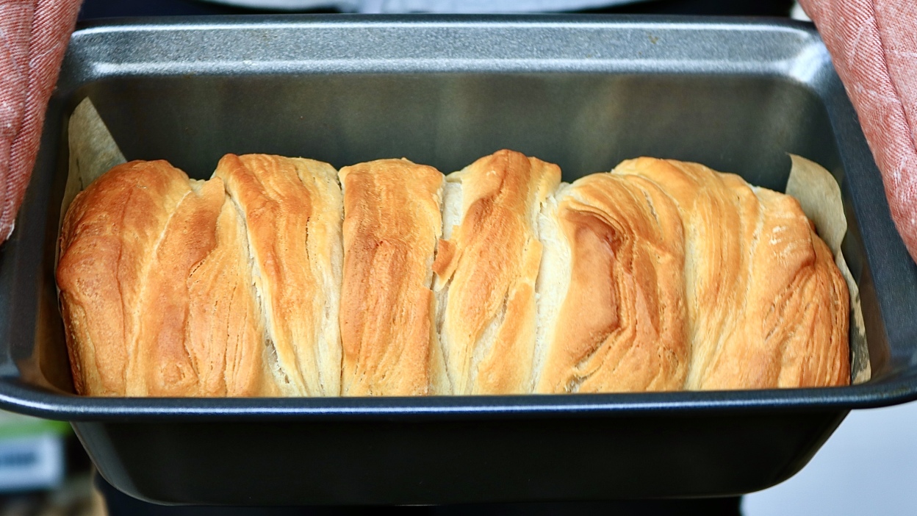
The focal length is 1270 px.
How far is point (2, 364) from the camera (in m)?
0.329
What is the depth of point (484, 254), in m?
0.378
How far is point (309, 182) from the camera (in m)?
0.402
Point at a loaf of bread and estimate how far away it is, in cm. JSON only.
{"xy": [442, 283], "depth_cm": 37.9}
